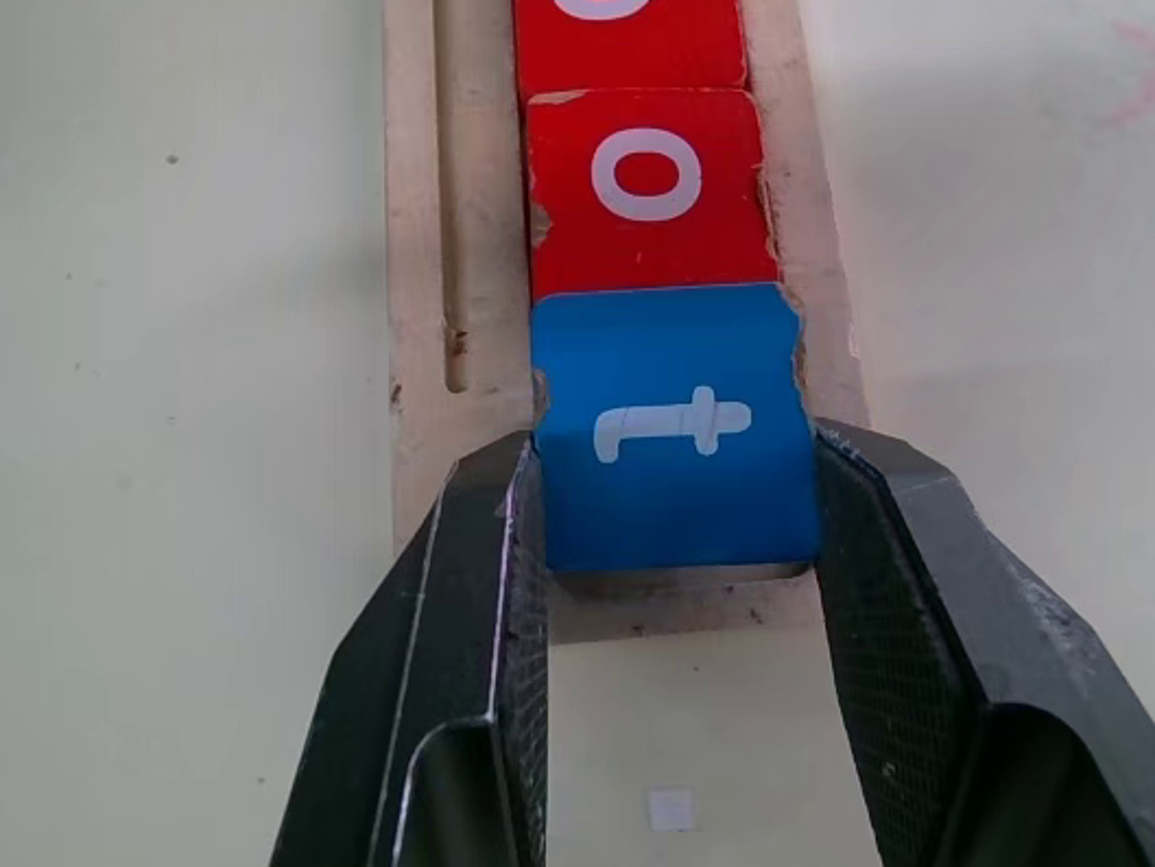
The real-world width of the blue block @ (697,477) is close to 2.9 centimetres.
